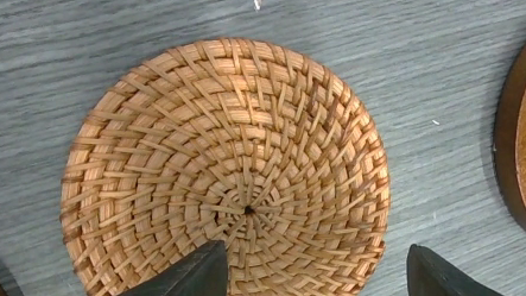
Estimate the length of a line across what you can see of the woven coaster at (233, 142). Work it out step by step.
Physical span ≈ 10.6 cm
Edge pixels: (82, 125), (379, 259)
Apparent span = √((379 - 82)² + (259 - 125)²) = 326 px
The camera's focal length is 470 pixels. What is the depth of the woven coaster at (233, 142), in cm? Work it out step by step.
Distance from the camera = focal length × physical span / apparent span = 470 × 10.6 / 326 = 15.3 cm
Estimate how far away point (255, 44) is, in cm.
14.3
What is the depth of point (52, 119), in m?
0.13
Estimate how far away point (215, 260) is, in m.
0.13
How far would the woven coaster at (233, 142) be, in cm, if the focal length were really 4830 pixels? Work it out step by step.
Distance from the camera = focal length × physical span / apparent span = 4830 × 10.6 / 326 = 157.0 cm
